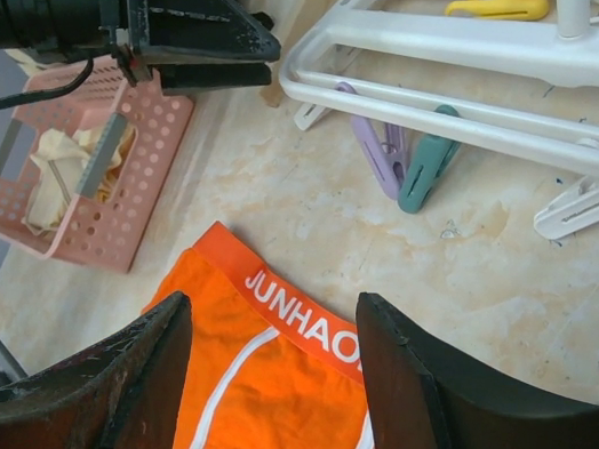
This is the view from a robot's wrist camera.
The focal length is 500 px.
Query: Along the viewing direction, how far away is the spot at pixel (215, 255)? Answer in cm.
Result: It's about 38.3 cm away.
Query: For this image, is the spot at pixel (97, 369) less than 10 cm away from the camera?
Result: Yes
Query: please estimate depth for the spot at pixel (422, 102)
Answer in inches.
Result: Estimated at 10.3 in.
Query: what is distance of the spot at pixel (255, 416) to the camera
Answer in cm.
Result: 30.2 cm.
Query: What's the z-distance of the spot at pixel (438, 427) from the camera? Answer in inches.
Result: The camera is 2.9 in from the spot at pixel (438, 427).
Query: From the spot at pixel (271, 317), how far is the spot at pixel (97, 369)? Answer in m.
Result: I'd say 0.253 m.
